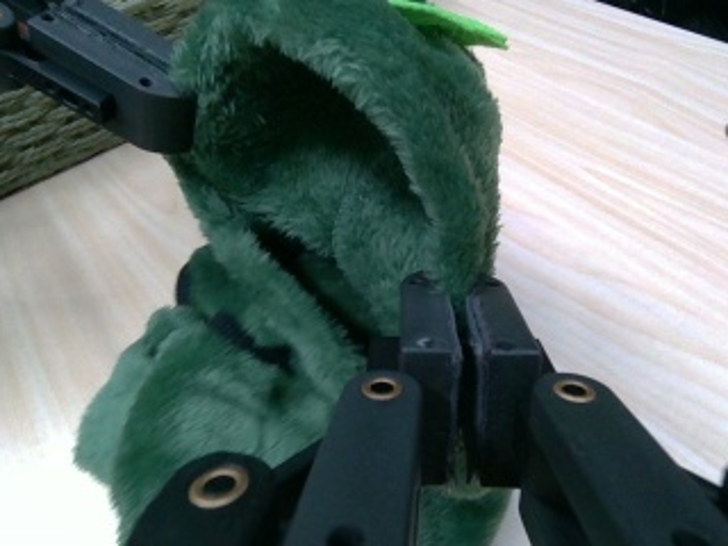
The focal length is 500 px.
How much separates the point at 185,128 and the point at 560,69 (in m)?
0.29

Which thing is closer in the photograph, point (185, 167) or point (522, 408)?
point (522, 408)

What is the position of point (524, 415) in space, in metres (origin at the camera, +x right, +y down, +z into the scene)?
(0.023, 0.021, 0.070)

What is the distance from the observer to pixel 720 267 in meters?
0.22

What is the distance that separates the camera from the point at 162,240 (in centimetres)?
27.6

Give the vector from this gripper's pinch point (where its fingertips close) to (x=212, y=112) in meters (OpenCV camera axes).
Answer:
(-0.050, -0.042, 0.001)

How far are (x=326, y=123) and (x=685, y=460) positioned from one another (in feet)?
0.56

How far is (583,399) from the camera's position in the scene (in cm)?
6.5

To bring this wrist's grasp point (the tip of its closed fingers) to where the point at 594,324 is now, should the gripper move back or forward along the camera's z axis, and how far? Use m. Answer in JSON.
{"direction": "forward", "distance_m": 0.098}

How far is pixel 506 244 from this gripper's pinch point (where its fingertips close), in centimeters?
14.4

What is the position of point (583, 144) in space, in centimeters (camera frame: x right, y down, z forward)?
(13.0, -7.6, 28.2)

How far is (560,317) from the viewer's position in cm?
21.4

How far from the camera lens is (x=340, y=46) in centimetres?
8.1

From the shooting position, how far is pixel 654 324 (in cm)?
20.5

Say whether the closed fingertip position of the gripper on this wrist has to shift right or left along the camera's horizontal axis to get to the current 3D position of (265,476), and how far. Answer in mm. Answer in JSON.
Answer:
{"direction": "left", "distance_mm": 28}

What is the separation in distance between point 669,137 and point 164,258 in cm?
29.3

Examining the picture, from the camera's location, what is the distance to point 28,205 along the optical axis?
0.31 metres

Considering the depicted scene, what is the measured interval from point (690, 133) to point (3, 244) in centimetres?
40.1

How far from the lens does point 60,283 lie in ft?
0.87

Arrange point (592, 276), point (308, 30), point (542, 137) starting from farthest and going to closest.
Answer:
point (542, 137) → point (592, 276) → point (308, 30)

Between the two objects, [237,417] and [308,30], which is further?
[237,417]

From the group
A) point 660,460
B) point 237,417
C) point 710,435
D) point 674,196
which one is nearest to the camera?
point 660,460

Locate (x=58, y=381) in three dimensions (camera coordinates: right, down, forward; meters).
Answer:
(-0.136, 0.048, 0.229)

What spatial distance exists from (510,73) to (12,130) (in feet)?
1.02

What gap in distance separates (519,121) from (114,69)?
0.790 ft

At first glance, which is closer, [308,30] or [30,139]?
[308,30]

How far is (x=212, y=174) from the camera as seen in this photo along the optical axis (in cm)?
12.3
